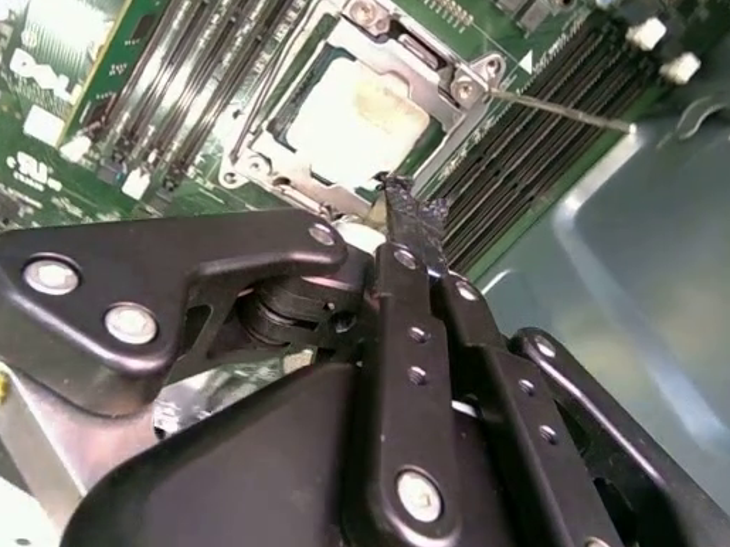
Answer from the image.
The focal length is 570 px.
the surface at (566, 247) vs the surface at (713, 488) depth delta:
9.0 cm
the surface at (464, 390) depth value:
10.0 cm
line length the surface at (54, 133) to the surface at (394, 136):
12.8 cm
